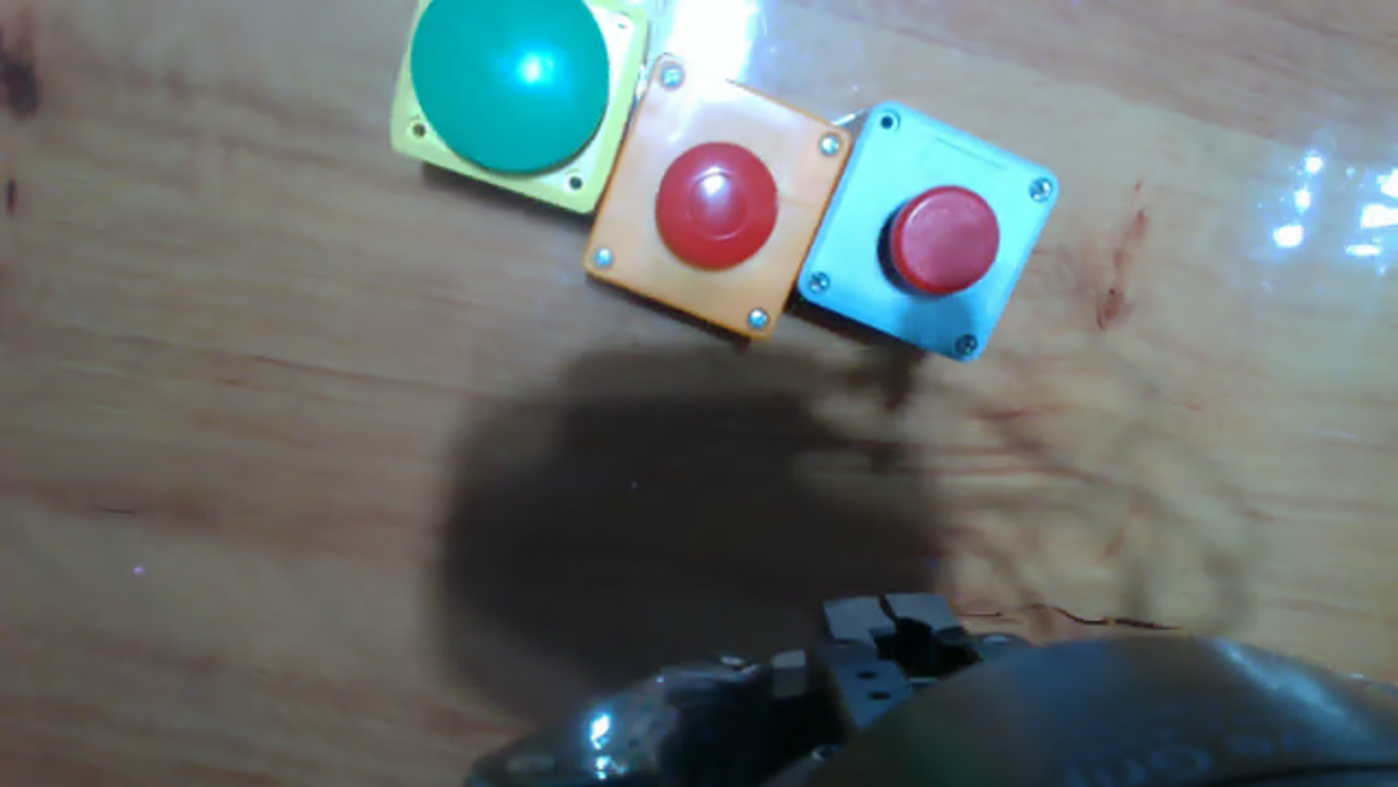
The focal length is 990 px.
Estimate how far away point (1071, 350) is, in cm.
42.2
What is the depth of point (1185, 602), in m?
0.44
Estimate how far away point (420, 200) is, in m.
0.41
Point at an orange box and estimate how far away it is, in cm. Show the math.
Pixel: (730, 165)
Edges: (672, 307), (757, 94)
Apparent span = sqrt((757 - 672)^2 + (307 - 94)^2) = 229 px
Physical span: about 8.0 cm
Distance = focal length * physical span / apparent span = 990 * 8.0 / 229 = 34.6 cm
